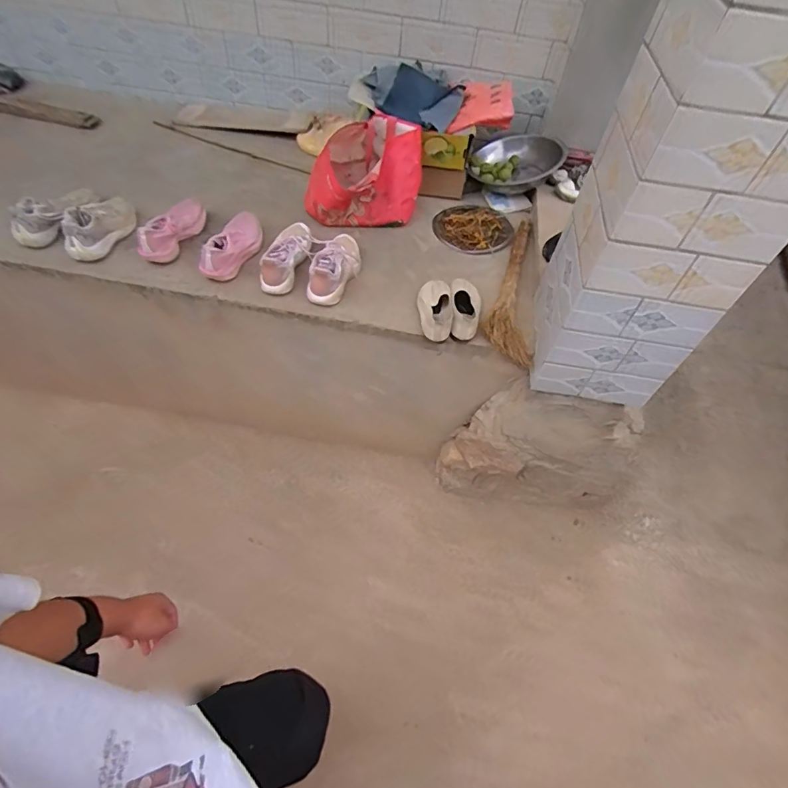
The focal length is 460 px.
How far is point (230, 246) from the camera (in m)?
1.251
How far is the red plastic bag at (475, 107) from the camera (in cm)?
153.9
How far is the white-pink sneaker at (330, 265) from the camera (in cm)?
131.2
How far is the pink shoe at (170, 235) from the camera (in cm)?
129.6
